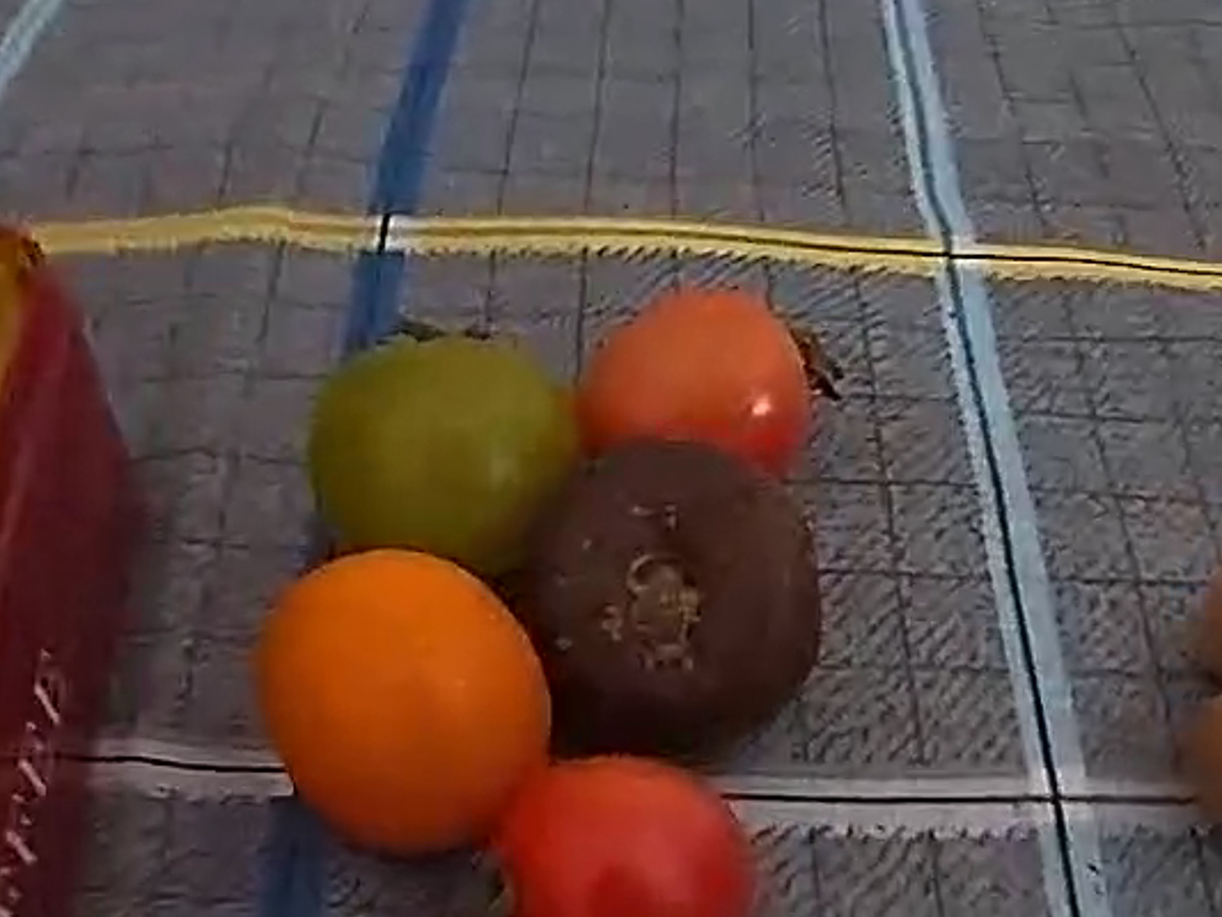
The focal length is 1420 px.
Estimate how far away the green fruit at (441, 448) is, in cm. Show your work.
True size: about 3.7 cm
Edge pixels: (307, 423), (569, 472)
Size in pixels = sqrt((569 - 307)^2 + (472 - 423)^2) = 267 px
Depth = focal length * true size / size in pixels = 1420 * 3.7 / 267 = 19.7 cm
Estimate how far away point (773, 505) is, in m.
0.18
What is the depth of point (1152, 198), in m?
0.27
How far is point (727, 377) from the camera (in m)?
0.20
